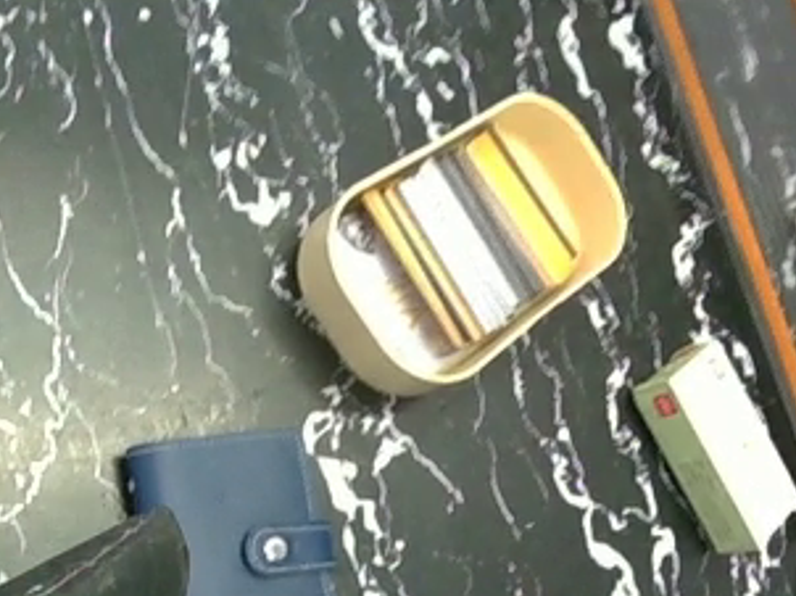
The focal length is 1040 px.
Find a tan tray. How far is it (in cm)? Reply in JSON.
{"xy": [549, 146], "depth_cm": 56.9}
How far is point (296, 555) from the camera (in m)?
0.436
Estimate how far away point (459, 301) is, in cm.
50.6
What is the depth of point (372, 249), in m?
0.493
